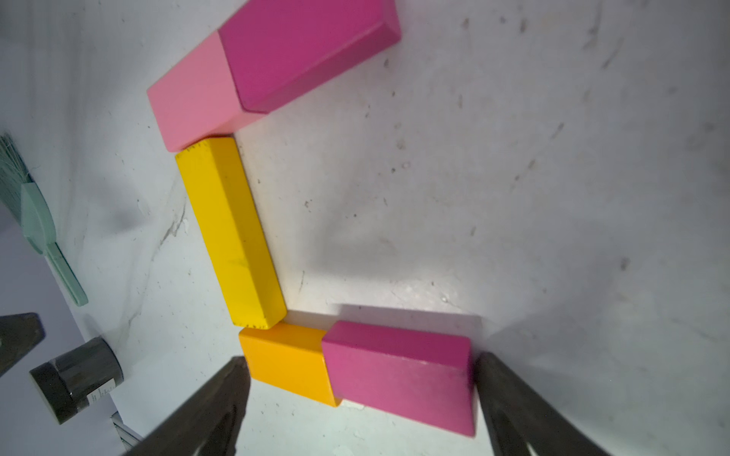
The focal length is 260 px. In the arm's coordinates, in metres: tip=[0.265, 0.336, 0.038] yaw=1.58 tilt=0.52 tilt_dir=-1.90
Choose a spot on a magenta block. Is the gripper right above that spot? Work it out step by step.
Magenta block: pixel (398, 375)
Spot straight below the gripper: (371, 354)
Gap right in the image ≈ 0.012 m
Gap up in the image ≈ -0.004 m
Image right, in the arm's axes = (cos(yaw), sin(yaw)) = (cos(1.58), sin(1.58)) = (-0.009, 1.000)
Image up, in the arm's axes = (-sin(yaw), cos(yaw)) = (-1.000, -0.009)
Move = gap right × image right + gap up × image up = 0.012 × (-0.009, 1.000) + (-0.004) × (-1.000, -0.009) = (0.004, 0.012) m
Target = tip + move = (0.265, 0.336) + (0.004, 0.012) = (0.269, 0.348) m
Length of the move = √(0.004² + 0.012²) = 0.013 m
Lined up (within 0.02 m)? 0.013 < 0.02, so yes
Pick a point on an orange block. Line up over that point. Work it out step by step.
Orange block: pixel (288, 365)
Spot straight below the gripper: (371, 354)
Gap right in the image ≈ -0.044 m
Gap up in the image ≈ -0.025 m
Image right, in the arm's axes = (cos(yaw), sin(yaw)) = (cos(1.58), sin(1.58)) = (-0.009, 1.000)
Image up, in the arm's axes = (-sin(yaw), cos(yaw)) = (-1.000, -0.009)
Move = gap right × image right + gap up × image up = -0.044 × (-0.009, 1.000) + (-0.025) × (-1.000, -0.009) = (0.025, -0.044) m
Target = tip + move = (0.265, 0.336) + (0.025, -0.044) = (0.290, 0.292) m
Length of the move = √(0.025² + (-0.044)²) = 0.051 m
Lined up before the move (within 0.02 m)? 0.051 ≥ 0.02, so no
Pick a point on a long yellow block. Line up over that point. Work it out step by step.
Long yellow block: pixel (231, 233)
Spot straight below the gripper: (371, 354)
Gap right in the image ≈ -0.074 m
Gap up in the image ≈ 0.036 m
Image right, in the arm's axes = (cos(yaw), sin(yaw)) = (cos(1.58), sin(1.58)) = (-0.009, 1.000)
Image up, in the arm's axes = (-sin(yaw), cos(yaw)) = (-1.000, -0.009)
Move = gap right × image right + gap up × image up = -0.074 × (-0.009, 1.000) + 0.036 × (-1.000, -0.009) = (-0.035, -0.074) m
Target = tip + move = (0.265, 0.336) + (-0.035, -0.074) = (0.230, 0.262) m
Length of the move = √((-0.035)² + (-0.074)²) = 0.082 m
Lined up before the move (within 0.02 m)? 0.082 ≥ 0.02, so no
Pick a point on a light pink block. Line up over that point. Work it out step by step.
Light pink block: pixel (193, 94)
Spot straight below the gripper: (371, 354)
Gap right in the image ≈ -0.083 m
Gap up in the image ≈ 0.093 m
Image right, in the arm's axes = (cos(yaw), sin(yaw)) = (cos(1.58), sin(1.58)) = (-0.009, 1.000)
Image up, in the arm's axes = (-sin(yaw), cos(yaw)) = (-1.000, -0.009)
Move = gap right × image right + gap up × image up = -0.083 × (-0.009, 1.000) + 0.093 × (-1.000, -0.009) = (-0.092, -0.084) m
Target = tip + move = (0.265, 0.336) + (-0.092, -0.084) = (0.173, 0.252) m
Length of the move = √((-0.092)² + (-0.084)²) = 0.125 m
Lined up before the move (within 0.02 m)? 0.125 ≥ 0.02, so no
